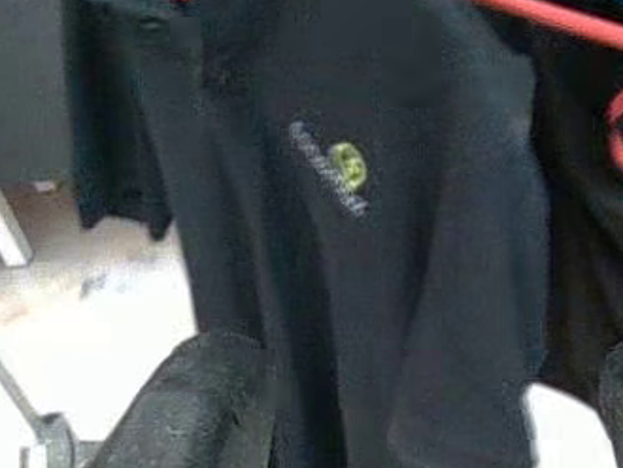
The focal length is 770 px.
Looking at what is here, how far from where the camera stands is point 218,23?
391 mm

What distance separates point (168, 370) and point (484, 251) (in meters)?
0.273

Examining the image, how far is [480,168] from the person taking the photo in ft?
1.061

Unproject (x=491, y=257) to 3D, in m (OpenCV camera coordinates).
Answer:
(0.081, 0.011, 0.338)

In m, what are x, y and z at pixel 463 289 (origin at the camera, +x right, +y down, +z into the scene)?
(0.072, 0.027, 0.356)

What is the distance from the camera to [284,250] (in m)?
0.507

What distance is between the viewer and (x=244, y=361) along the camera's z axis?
0.282 feet

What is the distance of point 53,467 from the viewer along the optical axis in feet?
2.550

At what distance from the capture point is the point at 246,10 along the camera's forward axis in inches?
15.13

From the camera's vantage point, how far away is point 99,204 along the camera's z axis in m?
0.678

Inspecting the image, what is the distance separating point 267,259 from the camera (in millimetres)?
508

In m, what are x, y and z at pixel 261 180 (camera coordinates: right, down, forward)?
(-0.031, -0.032, 0.480)

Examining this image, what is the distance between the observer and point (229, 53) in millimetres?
412
